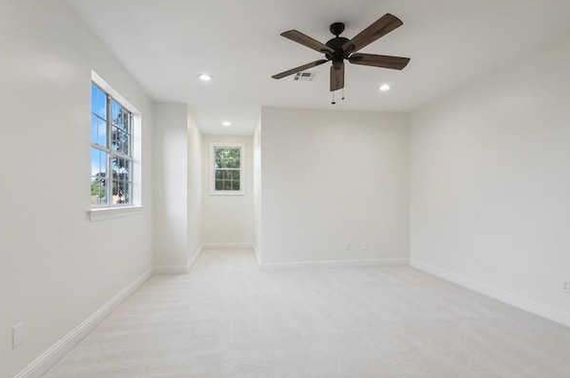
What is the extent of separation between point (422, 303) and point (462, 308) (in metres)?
0.37

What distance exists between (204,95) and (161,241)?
2189 mm

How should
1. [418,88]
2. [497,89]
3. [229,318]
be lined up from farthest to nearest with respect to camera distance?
[418,88] → [497,89] → [229,318]

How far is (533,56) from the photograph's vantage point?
293 centimetres

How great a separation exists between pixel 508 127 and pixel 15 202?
425 cm

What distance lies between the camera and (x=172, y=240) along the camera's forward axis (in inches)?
171

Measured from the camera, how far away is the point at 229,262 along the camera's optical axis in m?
5.18

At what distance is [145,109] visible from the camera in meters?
3.97

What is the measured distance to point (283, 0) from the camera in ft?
7.00

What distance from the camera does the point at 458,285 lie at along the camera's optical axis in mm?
3801

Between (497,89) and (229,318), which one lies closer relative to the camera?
(229,318)

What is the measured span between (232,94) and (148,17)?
1791 mm

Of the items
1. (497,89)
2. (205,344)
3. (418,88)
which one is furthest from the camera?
(418,88)

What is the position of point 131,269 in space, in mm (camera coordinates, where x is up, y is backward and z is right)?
(-929, -3398, -1780)

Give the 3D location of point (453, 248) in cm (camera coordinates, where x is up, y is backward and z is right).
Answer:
(-81, -400, 226)

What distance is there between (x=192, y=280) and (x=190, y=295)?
2.06 ft

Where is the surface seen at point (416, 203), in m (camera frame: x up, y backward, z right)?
(-0.24, -4.85, 2.14)

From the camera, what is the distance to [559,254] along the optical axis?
269 centimetres

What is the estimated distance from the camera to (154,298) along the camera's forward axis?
3239 mm

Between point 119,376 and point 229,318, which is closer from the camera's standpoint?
point 119,376

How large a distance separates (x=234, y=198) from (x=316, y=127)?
2.93 m

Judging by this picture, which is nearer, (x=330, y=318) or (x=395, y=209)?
(x=330, y=318)

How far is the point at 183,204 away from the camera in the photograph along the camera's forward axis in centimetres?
437
